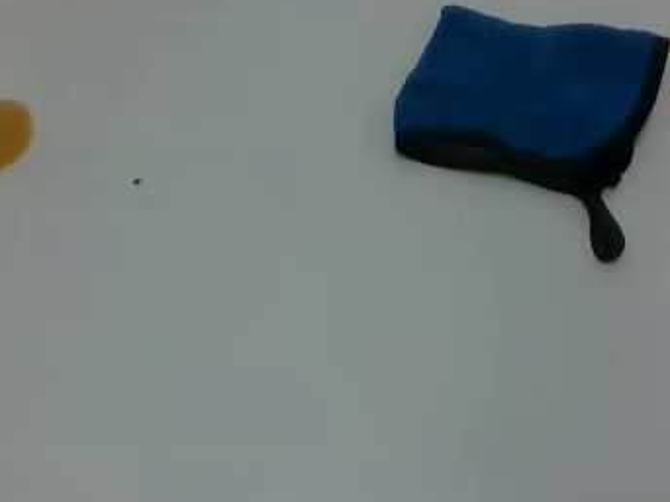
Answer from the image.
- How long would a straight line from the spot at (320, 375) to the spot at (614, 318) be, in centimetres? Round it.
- 14 centimetres.
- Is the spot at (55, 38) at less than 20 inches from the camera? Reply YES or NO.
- NO.
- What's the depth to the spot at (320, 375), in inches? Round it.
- 21 inches.
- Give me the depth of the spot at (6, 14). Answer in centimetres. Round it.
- 67 centimetres.
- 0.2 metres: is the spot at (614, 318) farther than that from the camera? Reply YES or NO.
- YES.
